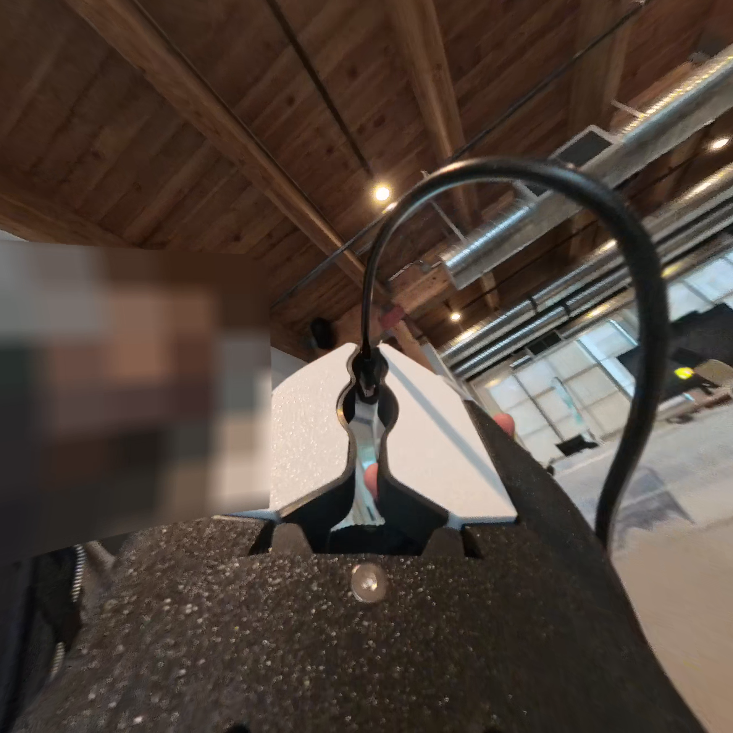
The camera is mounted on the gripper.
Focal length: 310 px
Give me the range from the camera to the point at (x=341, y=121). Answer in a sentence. Its depth is about 223 cm.
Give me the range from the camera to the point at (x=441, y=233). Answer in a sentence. Its depth is about 354 cm.
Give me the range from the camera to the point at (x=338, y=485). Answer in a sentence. Its depth is about 7 cm.
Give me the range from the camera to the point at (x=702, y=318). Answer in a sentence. Its depth is about 483 cm.
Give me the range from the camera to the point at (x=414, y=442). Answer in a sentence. Its depth is about 8 cm.
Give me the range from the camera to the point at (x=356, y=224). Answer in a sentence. Its depth is about 301 cm.
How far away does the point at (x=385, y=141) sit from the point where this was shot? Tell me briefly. Roughly 248 cm.
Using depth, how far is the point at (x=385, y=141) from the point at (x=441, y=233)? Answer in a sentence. They're about 131 cm apart.
